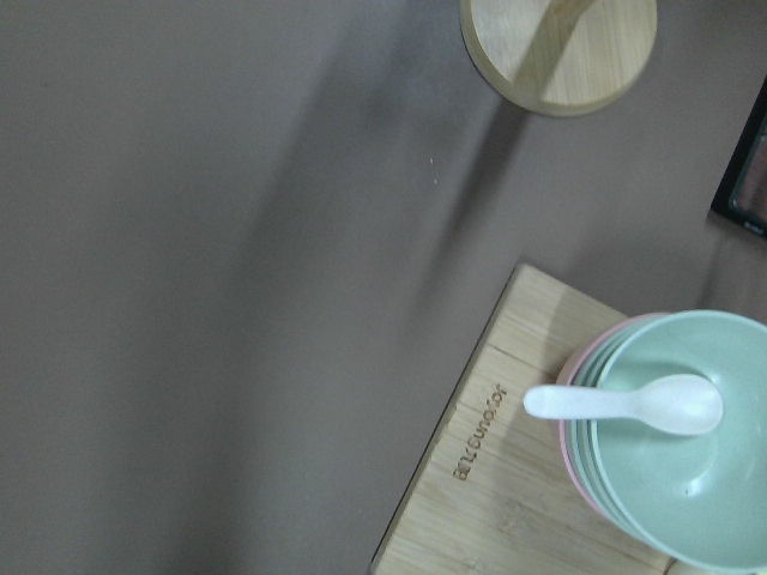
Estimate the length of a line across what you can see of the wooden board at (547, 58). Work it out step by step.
True size ≈ 12.9 cm
Opposite edges: (472, 58), (647, 58)
Size in pixels = 647 - 472 = 175 px
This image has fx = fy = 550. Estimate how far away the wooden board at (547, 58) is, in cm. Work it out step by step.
Distance from the camera = focal length · true size / size in pixels = 550 · 12.9 / 175 = 40.5 cm
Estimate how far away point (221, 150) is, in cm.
37.3
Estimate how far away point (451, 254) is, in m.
0.390
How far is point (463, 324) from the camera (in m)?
0.390
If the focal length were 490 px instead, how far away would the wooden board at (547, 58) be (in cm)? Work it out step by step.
Distance from the camera = focal length · true size / size in pixels = 490 · 12.9 / 175 = 36.1 cm
